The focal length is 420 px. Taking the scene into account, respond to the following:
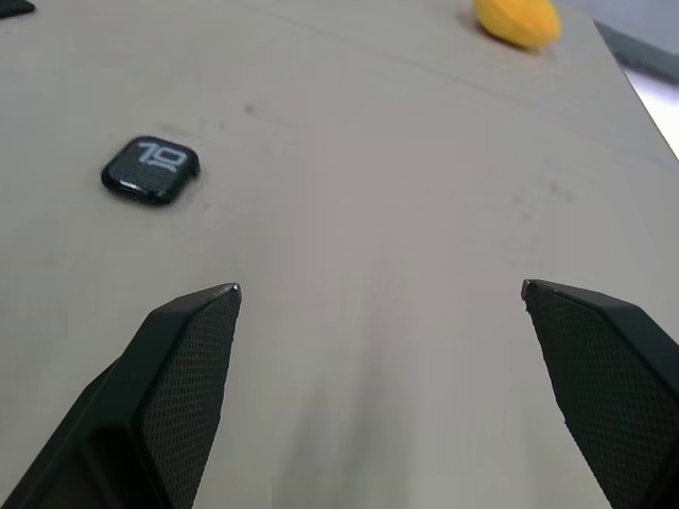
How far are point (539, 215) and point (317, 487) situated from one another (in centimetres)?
21.6

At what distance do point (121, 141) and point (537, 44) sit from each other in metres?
0.436

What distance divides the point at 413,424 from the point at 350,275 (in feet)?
0.230

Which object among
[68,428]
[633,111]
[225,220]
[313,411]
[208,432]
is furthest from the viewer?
[633,111]

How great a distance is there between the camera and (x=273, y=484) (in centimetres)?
13.0

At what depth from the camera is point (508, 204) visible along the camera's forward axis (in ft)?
0.876

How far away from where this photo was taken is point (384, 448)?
0.149 metres

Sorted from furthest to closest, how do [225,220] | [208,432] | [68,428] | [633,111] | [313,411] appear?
[633,111] > [225,220] > [313,411] > [208,432] > [68,428]

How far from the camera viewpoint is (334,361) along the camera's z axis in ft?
0.543

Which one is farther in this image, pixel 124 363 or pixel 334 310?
pixel 334 310

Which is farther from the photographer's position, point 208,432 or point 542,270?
point 542,270

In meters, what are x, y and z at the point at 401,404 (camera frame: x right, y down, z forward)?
(0.024, 0.059, 0.160)

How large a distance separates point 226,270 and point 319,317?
0.045m

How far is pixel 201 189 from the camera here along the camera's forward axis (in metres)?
0.205

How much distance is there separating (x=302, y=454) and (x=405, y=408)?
0.044 meters

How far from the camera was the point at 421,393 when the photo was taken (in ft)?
0.540

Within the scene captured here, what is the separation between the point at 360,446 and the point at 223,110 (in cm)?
20.0

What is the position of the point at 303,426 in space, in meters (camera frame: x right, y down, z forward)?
(-0.012, 0.061, 0.146)

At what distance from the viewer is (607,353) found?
0.232 ft

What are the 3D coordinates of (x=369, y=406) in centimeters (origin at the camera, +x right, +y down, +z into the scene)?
(1.2, 5.9, 15.7)

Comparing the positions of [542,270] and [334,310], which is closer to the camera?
[334,310]

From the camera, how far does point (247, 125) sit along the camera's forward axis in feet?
0.808

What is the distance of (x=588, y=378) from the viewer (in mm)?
76
